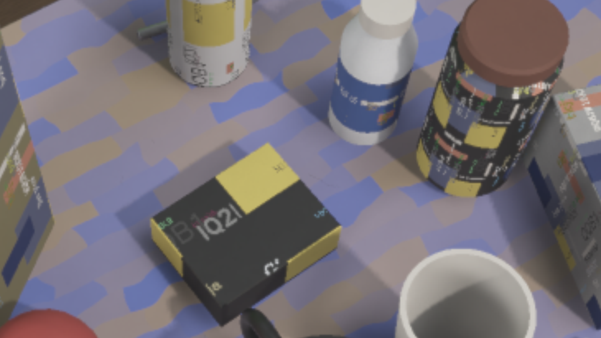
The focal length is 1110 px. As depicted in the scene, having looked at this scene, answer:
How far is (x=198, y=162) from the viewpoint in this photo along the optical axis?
70.3 cm

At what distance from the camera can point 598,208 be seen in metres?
0.631

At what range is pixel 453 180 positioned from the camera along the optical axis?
68.3 cm

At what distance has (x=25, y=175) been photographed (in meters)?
0.596

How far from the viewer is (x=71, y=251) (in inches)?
26.23

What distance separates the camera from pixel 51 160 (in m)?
0.696

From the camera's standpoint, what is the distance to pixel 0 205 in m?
0.571

